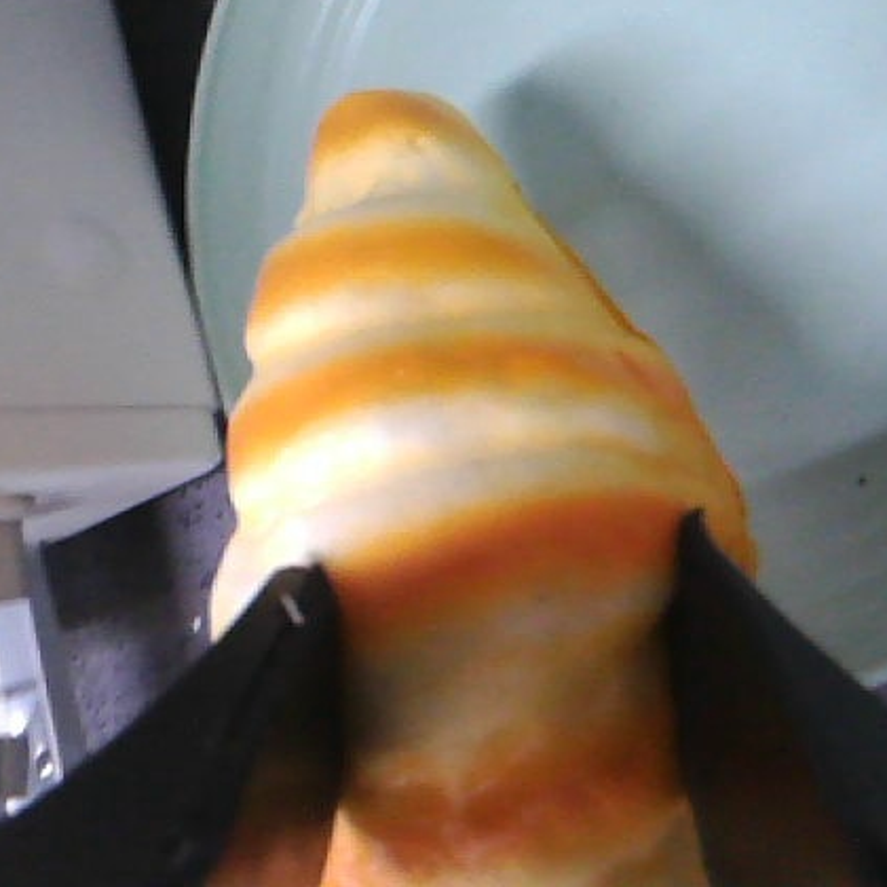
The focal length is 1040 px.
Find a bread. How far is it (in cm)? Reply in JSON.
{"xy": [461, 431], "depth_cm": 10.3}
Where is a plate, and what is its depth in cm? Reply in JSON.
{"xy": [841, 117], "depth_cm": 17.8}
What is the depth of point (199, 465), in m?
0.222
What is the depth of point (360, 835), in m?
0.088
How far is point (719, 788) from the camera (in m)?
0.071
